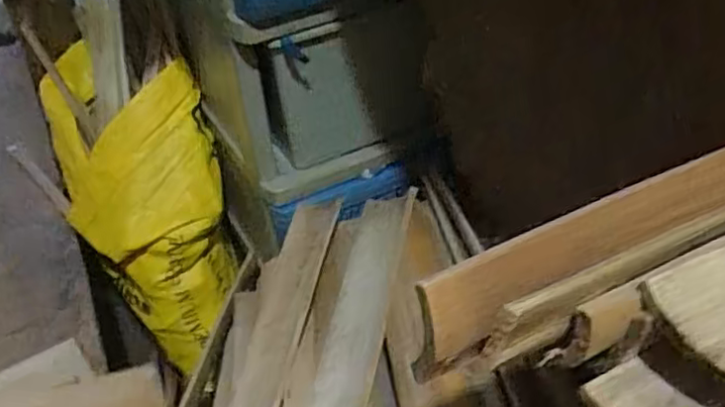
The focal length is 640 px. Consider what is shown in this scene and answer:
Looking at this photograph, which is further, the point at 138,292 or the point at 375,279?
the point at 138,292

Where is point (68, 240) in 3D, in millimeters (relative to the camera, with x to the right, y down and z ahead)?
(-428, 54, 925)

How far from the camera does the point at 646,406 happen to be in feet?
0.924

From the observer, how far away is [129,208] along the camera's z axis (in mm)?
896

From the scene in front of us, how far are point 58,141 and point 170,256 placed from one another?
0.296 metres

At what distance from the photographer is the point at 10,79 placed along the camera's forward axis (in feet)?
4.290

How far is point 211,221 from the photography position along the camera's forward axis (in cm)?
88.7

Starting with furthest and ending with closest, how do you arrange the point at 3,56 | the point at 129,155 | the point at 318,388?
the point at 3,56, the point at 129,155, the point at 318,388

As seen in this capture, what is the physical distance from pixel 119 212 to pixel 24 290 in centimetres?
16.4

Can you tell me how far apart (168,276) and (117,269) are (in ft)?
0.301

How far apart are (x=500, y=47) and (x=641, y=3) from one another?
0.496 feet

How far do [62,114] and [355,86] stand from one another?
19.56 inches

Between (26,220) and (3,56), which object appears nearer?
(26,220)

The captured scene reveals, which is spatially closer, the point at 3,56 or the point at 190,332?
the point at 190,332

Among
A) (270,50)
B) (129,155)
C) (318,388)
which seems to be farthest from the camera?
(129,155)

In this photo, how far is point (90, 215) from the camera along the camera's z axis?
3.064ft

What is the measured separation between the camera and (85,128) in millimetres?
981

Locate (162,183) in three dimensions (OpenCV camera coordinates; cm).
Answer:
(-27.2, -2.6, 86.9)

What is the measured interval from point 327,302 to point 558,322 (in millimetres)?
433

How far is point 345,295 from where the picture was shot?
2.228 feet

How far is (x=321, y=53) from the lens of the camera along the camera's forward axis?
71.8 centimetres

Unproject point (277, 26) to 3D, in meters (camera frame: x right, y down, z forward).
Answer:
(-0.088, -0.181, 0.667)

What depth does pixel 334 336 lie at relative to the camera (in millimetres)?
667
